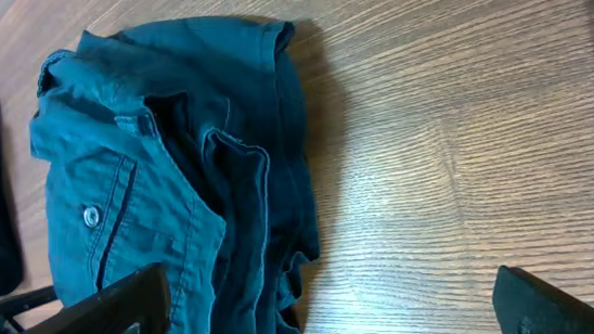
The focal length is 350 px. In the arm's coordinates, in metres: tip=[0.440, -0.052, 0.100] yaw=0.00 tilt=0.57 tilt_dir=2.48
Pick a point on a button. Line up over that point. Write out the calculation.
Button: pixel (90, 215)
Where the gripper would land: (432, 201)
Gap right in the image ≈ -0.190 m
Gap up in the image ≈ -0.016 m
Image right, in the arm's axes = (cos(yaw), sin(yaw)) = (cos(0.00), sin(0.00)) = (1.000, 0.000)
Image up, in the arm's axes = (-sin(yaw), cos(yaw)) = (0.000, 1.000)
Move = gap right × image right + gap up × image up = -0.190 × (1.000, 0.000) + (-0.016) × (0.000, 1.000) = (-0.190, -0.016) m
Goal = tip + move = (0.440, -0.052) + (-0.190, -0.016) = (0.250, -0.068) m
Distance to move = √((-0.190)² + (-0.016)²) = 0.191 m
Lined up before the move (within 0.02 m)? 0.191 ≥ 0.02, so no
